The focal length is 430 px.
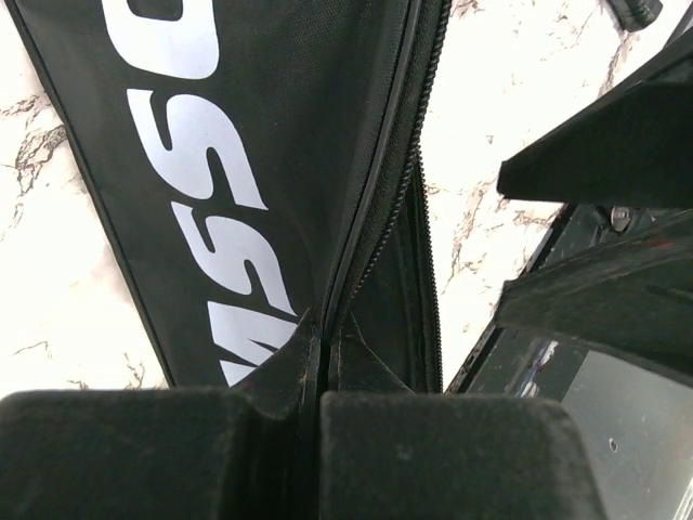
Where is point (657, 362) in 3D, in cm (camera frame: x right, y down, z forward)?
(7.4, 2.3, 10.0)

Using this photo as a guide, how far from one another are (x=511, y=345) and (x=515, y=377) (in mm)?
33

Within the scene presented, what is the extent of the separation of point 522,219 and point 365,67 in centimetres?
29.9

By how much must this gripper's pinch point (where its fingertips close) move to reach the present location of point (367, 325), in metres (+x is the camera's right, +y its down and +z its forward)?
(0.012, 0.000, -0.014)

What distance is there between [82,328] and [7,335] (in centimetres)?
3.0

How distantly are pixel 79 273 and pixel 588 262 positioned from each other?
8.57 inches

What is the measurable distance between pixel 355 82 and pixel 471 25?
25.6cm

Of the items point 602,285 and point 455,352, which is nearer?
point 602,285

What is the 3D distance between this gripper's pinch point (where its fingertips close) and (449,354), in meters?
0.217

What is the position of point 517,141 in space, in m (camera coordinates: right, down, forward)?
(0.137, -0.101, 0.346)

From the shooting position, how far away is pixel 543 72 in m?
0.350

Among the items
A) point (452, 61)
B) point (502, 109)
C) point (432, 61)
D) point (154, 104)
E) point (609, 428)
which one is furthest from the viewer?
point (609, 428)

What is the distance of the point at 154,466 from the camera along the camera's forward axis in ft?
0.100

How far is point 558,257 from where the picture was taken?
1.301 ft

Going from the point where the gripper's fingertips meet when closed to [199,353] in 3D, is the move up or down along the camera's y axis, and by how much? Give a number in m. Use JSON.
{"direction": "down", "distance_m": 0.029}

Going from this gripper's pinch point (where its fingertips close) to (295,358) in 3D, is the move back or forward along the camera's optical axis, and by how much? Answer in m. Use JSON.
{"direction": "back", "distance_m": 0.051}

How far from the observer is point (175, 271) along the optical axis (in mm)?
213

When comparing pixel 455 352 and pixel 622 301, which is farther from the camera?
pixel 455 352

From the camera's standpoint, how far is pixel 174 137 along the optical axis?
17.3 cm

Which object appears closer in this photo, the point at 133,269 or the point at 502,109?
the point at 133,269

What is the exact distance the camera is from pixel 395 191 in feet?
0.325

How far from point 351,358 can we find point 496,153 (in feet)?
0.944

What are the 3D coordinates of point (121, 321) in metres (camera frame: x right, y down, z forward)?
(-0.119, 0.029, 0.219)

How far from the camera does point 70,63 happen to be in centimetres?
18.1

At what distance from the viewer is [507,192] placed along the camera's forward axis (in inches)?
6.03

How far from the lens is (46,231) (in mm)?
198

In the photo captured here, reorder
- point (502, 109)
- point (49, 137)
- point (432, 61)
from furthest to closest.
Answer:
1. point (502, 109)
2. point (49, 137)
3. point (432, 61)
